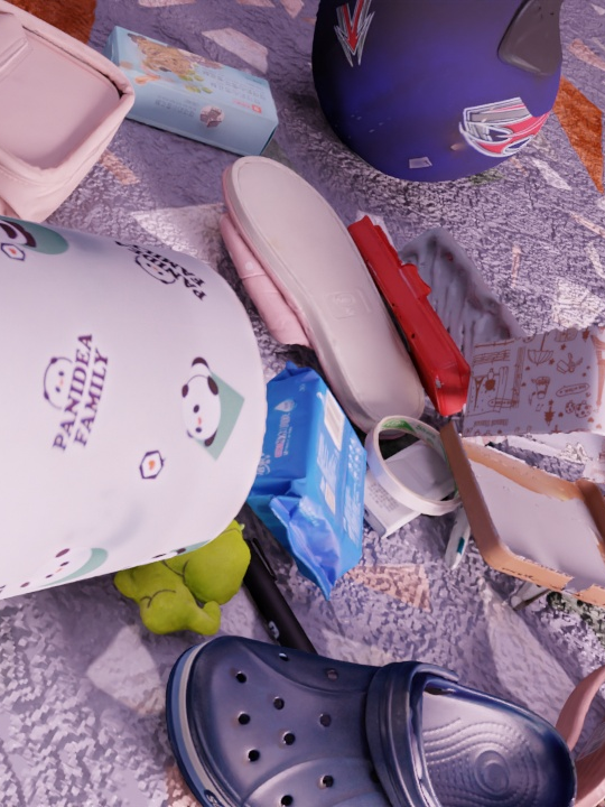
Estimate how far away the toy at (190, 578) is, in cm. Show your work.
Opposite edges: (113, 583), (242, 526)
Physical size ≈ 8.8 cm
Size in the image = √((242 − 113)² + (583 − 526)²) = 141 px
Focal length ≈ 1030 px
Distance from the camera = focal length × physical size ÷ size in the image = 1030 × 8.8 ÷ 141 = 64.3 cm
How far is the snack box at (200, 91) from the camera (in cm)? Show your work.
Opposite edges: (103, 52), (277, 114)
Physical size ≈ 18.0 cm
Size in the image = √((277 − 103)² + (114 − 52)²) = 185 px
Distance from the camera = focal length × physical size ÷ size in the image = 1030 × 18.0 ÷ 185 = 100.2 cm
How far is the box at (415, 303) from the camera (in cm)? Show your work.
Opposite edges: (366, 215), (461, 414)
Physical size ≈ 19.2 cm
Size in the image = √((461 − 366)² + (414 − 215)²) = 221 px
Distance from the camera = focal length × physical size ÷ size in the image = 1030 × 19.2 ÷ 221 = 89.5 cm
